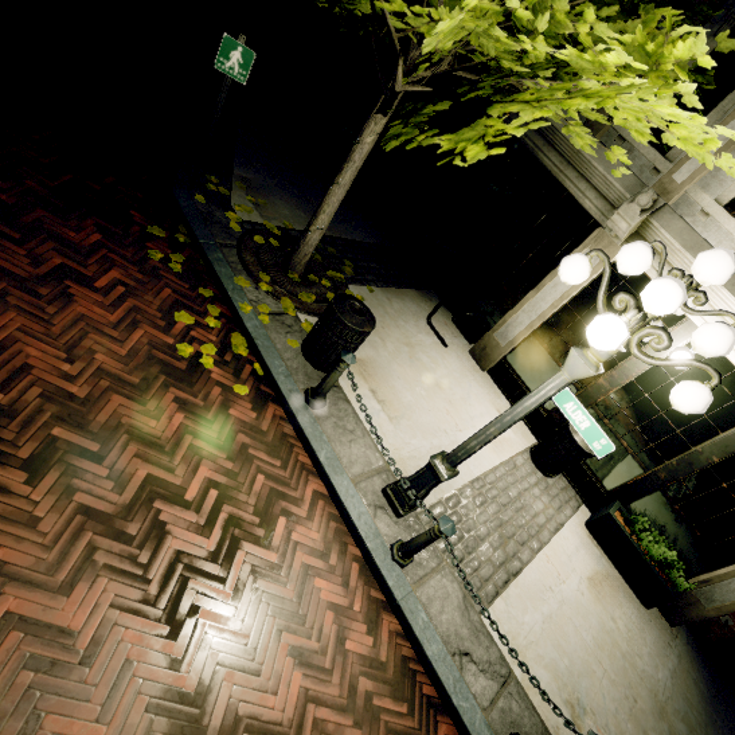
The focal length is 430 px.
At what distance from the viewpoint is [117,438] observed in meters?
3.76

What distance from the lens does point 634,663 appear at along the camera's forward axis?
5319 mm

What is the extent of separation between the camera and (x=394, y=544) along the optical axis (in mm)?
4369

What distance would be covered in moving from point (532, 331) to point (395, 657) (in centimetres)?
564

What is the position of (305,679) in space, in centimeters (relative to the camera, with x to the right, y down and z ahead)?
(-49, 250, 332)

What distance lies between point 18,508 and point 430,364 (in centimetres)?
553

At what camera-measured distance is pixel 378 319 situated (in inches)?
283

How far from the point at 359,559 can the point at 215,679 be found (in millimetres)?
1640

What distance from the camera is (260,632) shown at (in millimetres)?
3370

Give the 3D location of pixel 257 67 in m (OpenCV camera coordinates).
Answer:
(-2.83, -7.72, 11.72)

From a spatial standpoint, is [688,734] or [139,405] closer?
[139,405]

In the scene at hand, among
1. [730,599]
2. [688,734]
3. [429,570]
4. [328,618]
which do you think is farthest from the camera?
[730,599]

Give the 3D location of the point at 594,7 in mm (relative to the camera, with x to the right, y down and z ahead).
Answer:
(1672, -2628, 3257)

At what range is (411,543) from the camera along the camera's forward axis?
4189 mm

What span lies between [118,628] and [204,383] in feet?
7.71

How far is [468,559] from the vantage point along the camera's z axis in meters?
4.88

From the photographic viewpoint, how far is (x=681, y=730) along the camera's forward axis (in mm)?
5015

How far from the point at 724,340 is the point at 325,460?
3.58 metres

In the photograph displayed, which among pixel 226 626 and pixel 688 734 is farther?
pixel 688 734

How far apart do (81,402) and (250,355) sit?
186cm

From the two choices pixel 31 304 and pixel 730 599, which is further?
pixel 730 599

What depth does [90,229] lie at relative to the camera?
5.14m

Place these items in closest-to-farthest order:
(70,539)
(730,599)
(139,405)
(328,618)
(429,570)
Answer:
(70,539)
(328,618)
(139,405)
(429,570)
(730,599)
